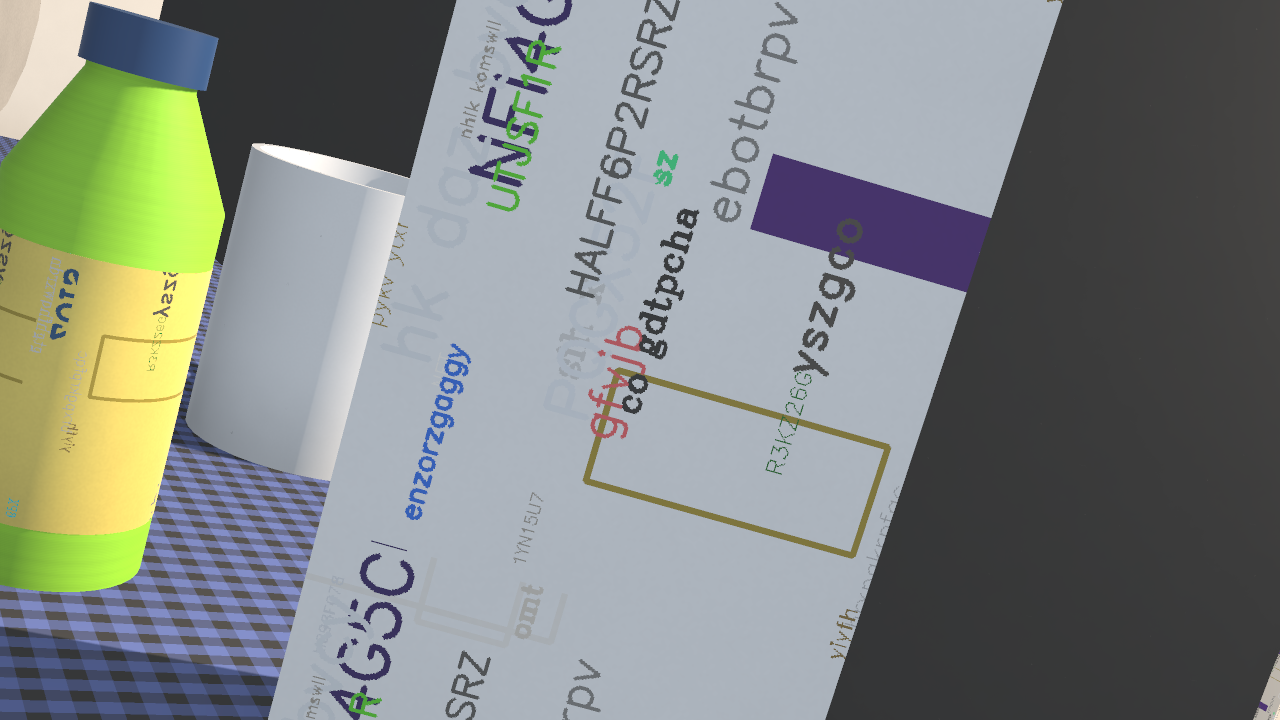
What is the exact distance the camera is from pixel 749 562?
164mm

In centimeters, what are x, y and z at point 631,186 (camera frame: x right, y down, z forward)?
(-0.1, -1.9, 15.7)

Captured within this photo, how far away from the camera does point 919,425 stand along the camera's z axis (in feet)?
0.530

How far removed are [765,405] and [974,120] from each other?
40 millimetres

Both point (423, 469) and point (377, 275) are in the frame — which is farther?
point (377, 275)

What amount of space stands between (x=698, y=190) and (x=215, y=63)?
326.6cm

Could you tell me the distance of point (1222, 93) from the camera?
239.4cm

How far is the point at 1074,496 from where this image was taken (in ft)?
8.247

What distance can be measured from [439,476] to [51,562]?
0.694ft

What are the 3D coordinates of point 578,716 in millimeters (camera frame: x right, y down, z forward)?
(-7, 43, 167)

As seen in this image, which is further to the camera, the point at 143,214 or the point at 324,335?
the point at 324,335

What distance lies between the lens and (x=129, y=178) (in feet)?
1.055

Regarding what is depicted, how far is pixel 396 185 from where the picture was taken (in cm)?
54.5

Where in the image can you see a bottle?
[101, 300]

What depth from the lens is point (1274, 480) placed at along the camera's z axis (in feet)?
7.830

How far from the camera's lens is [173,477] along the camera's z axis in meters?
0.441

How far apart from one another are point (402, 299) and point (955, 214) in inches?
2.49

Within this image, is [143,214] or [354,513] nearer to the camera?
[354,513]
